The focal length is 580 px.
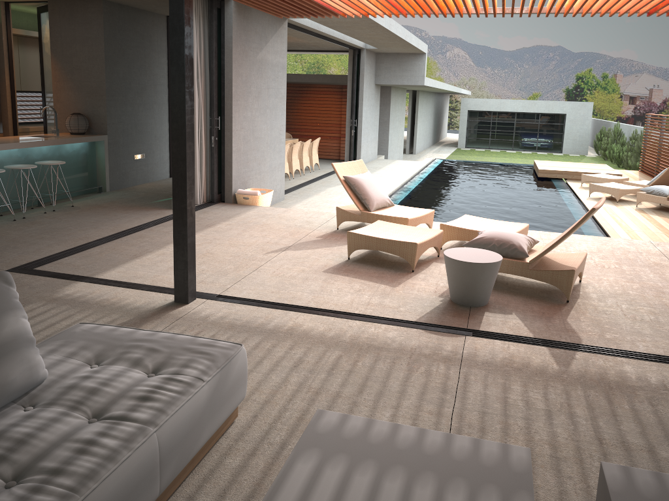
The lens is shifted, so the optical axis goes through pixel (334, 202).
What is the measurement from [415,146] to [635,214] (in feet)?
55.9

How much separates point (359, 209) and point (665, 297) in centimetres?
331

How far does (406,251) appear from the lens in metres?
5.54

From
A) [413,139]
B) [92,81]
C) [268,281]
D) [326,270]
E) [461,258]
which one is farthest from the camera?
[413,139]

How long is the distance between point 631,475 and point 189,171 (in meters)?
3.32

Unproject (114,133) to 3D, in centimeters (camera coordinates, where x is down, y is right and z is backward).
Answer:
(-110, -353, -927)

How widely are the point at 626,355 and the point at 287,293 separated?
255 centimetres

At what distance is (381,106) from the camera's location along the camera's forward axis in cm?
2028

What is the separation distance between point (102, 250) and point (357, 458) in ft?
14.7

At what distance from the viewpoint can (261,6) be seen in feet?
25.2

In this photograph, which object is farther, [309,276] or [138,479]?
[309,276]

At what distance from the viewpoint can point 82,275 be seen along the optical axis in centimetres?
512

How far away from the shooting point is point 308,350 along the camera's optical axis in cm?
372

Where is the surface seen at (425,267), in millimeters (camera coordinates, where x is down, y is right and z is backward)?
(650, 901, -5709)

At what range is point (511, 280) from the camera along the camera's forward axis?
213 inches

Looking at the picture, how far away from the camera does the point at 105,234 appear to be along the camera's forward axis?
6.51 metres

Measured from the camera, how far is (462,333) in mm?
4077

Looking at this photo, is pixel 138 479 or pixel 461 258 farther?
pixel 461 258

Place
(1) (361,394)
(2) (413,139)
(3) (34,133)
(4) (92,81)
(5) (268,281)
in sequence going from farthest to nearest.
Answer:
(2) (413,139)
(3) (34,133)
(4) (92,81)
(5) (268,281)
(1) (361,394)

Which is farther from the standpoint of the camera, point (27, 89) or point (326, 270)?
point (27, 89)

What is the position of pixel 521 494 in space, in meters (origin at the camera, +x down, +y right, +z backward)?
(1.04, 0.66, -2.05)

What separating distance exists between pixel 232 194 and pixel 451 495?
7006mm

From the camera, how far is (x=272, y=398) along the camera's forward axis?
10.2 ft
